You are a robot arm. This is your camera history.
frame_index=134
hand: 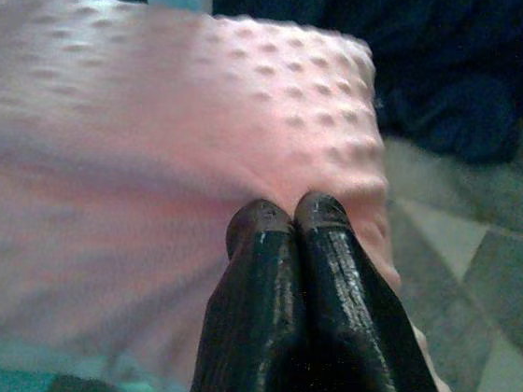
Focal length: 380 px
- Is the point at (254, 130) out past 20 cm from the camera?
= Nope.
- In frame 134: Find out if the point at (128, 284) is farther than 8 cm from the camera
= Yep.
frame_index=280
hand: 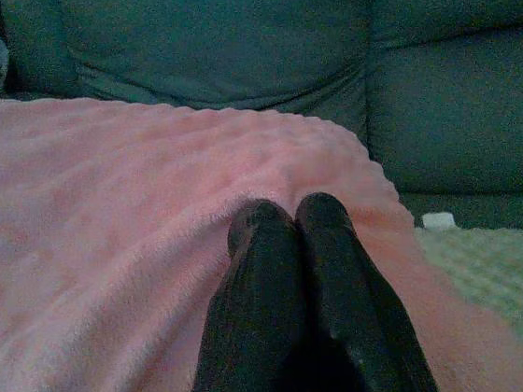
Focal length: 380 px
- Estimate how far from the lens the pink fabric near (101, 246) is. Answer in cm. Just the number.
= 11.0
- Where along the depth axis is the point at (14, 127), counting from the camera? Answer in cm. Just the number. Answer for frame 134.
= 13.6
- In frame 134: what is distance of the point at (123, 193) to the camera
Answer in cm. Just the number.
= 12.3
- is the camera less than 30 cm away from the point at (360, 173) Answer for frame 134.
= Yep.
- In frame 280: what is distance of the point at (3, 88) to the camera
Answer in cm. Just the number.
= 65.5
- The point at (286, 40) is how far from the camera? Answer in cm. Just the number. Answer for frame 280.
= 54.4
